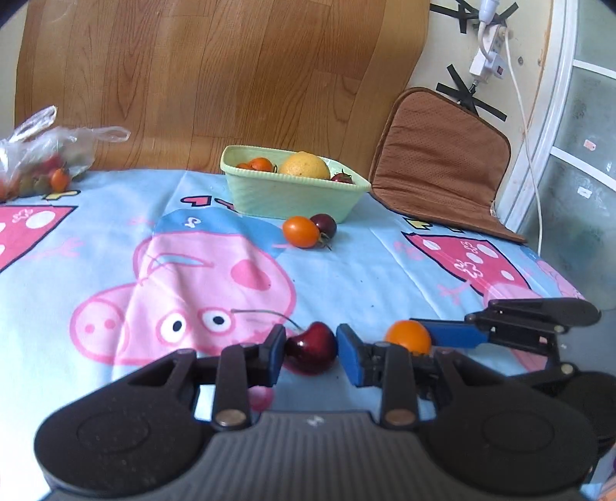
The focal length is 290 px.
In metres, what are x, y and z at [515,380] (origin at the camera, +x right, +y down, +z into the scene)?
(0.058, 0.034, 0.063)

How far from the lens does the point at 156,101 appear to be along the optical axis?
0.360 metres

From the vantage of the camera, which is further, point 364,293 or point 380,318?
point 364,293

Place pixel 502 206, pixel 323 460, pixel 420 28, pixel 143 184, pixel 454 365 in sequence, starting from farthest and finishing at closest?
1. pixel 502 206
2. pixel 420 28
3. pixel 143 184
4. pixel 454 365
5. pixel 323 460

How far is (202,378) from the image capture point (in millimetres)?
94

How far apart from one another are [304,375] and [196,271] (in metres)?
0.114

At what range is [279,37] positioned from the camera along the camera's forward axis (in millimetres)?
339

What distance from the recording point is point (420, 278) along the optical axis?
27.1 centimetres

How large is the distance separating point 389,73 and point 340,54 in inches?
3.84

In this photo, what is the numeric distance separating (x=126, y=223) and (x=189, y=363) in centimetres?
21.5

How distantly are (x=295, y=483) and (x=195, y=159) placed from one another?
0.485m

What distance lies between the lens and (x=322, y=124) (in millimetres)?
463

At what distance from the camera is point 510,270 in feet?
1.161

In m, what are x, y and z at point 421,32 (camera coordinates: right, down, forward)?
(0.188, -0.412, 0.356)

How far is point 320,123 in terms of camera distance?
46.1 centimetres

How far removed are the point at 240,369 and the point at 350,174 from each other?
1.105ft

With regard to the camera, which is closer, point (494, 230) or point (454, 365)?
point (454, 365)

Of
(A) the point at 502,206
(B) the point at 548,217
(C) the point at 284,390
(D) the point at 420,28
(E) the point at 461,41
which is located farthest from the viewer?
(A) the point at 502,206

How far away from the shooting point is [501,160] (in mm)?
572

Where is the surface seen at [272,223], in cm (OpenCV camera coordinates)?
(-4.6, -4.5, 30.3)

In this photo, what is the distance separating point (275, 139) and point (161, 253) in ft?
1.093

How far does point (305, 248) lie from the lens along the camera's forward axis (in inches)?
10.60
